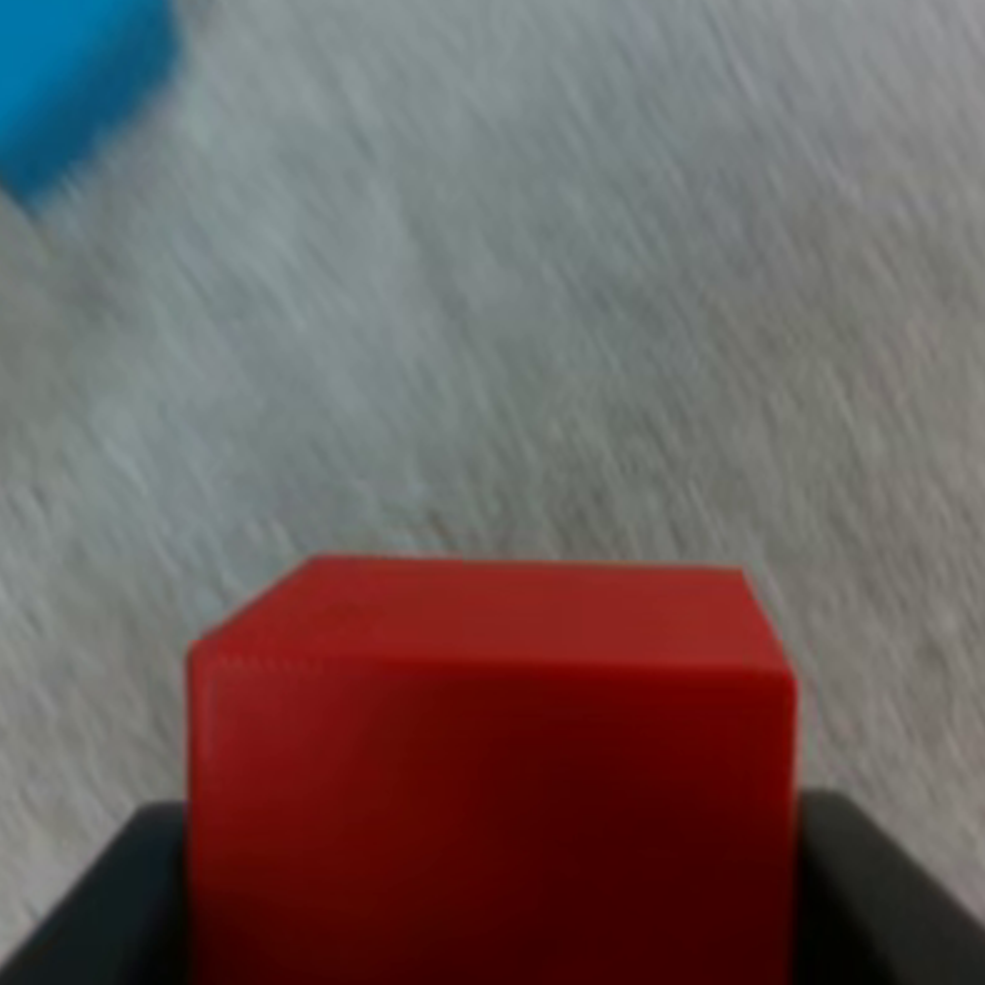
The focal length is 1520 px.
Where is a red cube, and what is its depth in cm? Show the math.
Position in the image: (491, 791)
Edge pixels: (191, 800), (793, 800)
Span in the image = 793 - 191 = 602 px
Physical span ~ 3.8 cm
Distance from the camera = focal length * physical span / span in the image = 1520 * 3.8 / 602 = 9.6 cm
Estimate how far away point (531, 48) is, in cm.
24.6
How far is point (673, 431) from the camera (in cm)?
24.9
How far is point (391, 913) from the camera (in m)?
0.10
